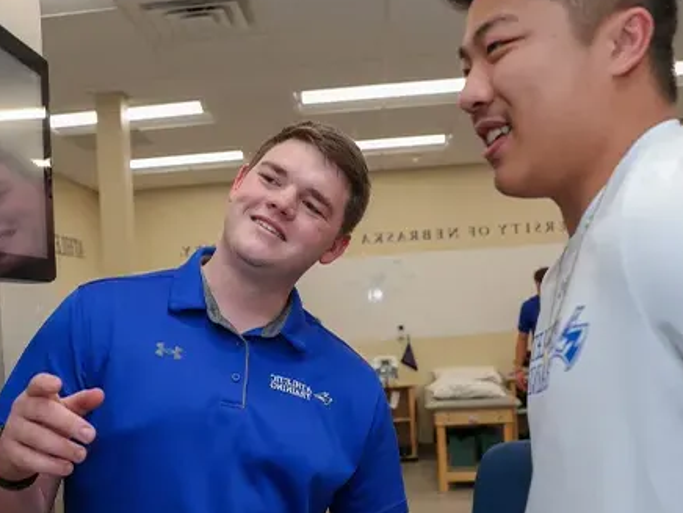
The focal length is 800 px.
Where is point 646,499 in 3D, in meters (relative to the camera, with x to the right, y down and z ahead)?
(0.25, 0.20, 0.67)

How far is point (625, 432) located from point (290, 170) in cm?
77

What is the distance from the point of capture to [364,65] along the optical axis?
445 cm

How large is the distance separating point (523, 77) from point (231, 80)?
3.86 m

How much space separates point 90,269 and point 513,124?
7052mm

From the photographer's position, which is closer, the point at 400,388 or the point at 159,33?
the point at 159,33

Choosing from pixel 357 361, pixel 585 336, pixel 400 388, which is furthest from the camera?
pixel 400 388

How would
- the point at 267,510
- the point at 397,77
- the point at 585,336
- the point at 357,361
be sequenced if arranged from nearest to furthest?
the point at 585,336
the point at 267,510
the point at 357,361
the point at 397,77

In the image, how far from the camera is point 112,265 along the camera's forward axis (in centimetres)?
484

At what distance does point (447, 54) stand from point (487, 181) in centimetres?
339

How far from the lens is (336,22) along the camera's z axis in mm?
3761

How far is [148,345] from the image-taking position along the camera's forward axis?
1199 mm

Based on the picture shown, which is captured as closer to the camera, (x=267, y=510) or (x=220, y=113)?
(x=267, y=510)

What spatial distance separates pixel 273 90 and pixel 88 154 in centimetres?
203

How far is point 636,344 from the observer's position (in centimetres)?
67

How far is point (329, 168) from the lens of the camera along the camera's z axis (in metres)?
1.34

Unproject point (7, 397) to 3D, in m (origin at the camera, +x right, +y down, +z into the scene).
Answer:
(-0.49, 0.21, 1.12)

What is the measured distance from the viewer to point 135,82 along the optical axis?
446cm

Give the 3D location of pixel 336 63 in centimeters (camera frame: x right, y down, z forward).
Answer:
(-3, -104, 436)

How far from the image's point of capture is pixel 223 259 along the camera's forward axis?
1.32 metres

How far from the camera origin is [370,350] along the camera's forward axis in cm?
742

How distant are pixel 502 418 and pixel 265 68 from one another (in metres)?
3.10

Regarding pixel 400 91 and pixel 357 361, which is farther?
pixel 400 91
